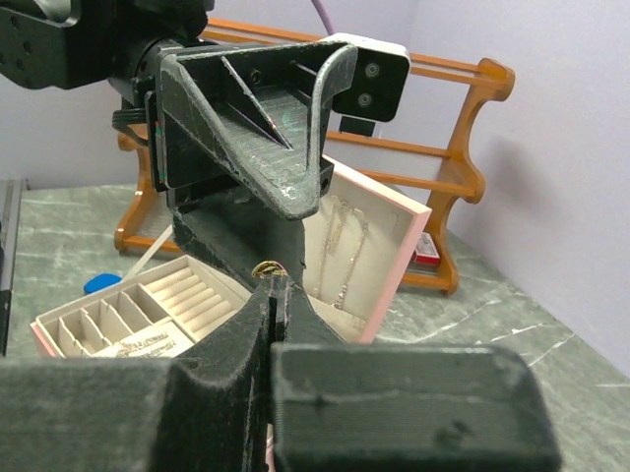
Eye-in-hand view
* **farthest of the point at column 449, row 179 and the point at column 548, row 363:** point at column 449, row 179
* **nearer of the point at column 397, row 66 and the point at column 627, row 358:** point at column 397, row 66
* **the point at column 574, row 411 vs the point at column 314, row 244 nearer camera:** point at column 314, row 244
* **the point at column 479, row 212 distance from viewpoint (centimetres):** 76.6
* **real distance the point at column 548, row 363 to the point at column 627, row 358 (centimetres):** 10.9
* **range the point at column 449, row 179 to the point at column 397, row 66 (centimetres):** 46.0
